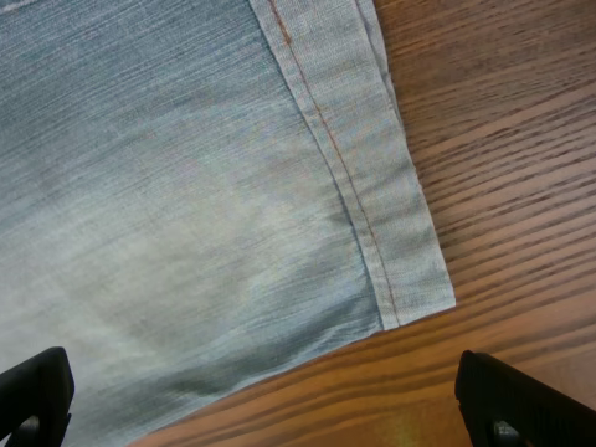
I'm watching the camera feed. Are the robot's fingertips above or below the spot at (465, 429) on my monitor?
Above
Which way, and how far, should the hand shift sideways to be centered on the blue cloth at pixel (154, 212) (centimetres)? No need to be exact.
Left by 5 cm
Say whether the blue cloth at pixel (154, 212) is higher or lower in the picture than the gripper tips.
Higher
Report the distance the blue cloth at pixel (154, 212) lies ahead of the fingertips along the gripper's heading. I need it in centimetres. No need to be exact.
9 cm
